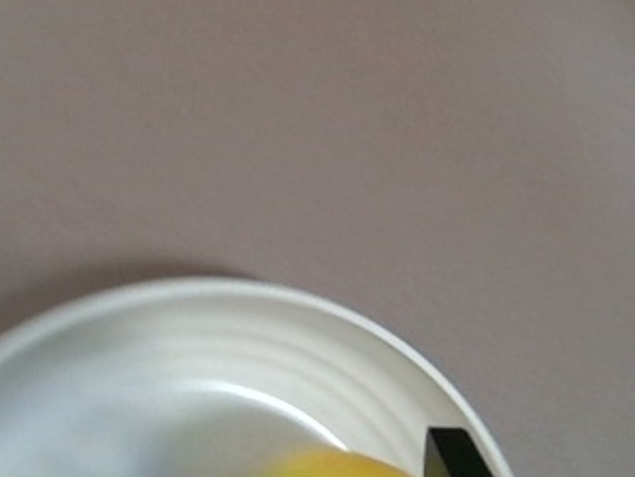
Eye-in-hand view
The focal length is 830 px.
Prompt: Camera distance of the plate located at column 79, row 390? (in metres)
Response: about 0.213 m

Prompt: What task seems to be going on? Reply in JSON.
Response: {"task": "possibly picking up or placing a yellow object at a dish"}

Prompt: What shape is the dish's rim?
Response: Round

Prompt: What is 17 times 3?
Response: 17 times 3 is 51.

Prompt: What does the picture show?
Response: A pale, round dish sits on a plain greyish-brown surface, with part of something yellow and a black object at the bottom edge.

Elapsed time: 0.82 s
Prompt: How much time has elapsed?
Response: 0.82 s

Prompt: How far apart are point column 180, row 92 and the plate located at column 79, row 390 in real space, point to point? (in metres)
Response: about 0.088 m

